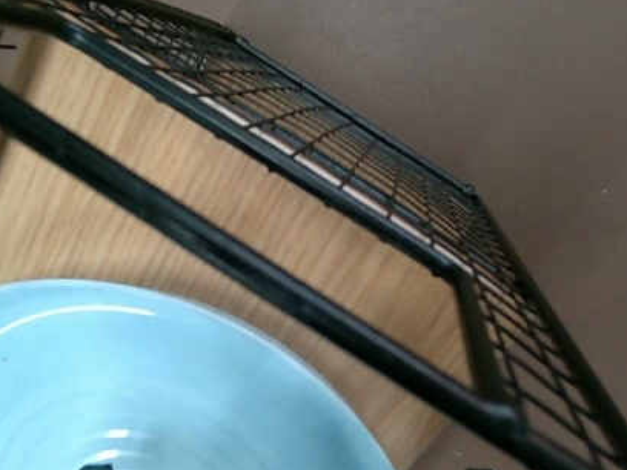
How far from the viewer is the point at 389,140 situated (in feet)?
1.000

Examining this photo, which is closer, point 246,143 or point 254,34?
point 246,143

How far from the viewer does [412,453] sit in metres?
0.170

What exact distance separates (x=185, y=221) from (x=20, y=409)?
145 mm

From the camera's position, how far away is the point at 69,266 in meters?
0.177

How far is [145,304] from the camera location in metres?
0.160

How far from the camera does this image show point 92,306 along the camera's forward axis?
165mm

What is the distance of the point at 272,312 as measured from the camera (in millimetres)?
168

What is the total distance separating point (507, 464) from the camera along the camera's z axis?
0.342m

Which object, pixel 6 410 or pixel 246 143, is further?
pixel 6 410

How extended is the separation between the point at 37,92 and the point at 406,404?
0.436ft

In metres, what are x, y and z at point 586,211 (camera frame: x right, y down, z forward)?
(0.140, -0.012, 0.301)

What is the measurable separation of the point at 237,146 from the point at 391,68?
198mm

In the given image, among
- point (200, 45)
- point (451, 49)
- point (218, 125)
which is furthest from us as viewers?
point (451, 49)

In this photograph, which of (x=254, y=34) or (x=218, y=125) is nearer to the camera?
(x=218, y=125)

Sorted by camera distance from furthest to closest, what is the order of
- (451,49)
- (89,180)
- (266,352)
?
(451,49) > (266,352) > (89,180)

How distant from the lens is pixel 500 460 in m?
0.343

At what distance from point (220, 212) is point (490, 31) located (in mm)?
190

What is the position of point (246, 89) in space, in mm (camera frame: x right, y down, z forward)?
(-22, -48, 199)

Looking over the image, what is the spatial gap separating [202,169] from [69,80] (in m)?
0.042

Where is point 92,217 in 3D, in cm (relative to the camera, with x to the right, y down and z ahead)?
(-6.3, -0.5, 17.2)

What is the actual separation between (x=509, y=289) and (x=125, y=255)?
0.356 ft

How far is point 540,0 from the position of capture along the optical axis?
28.3cm
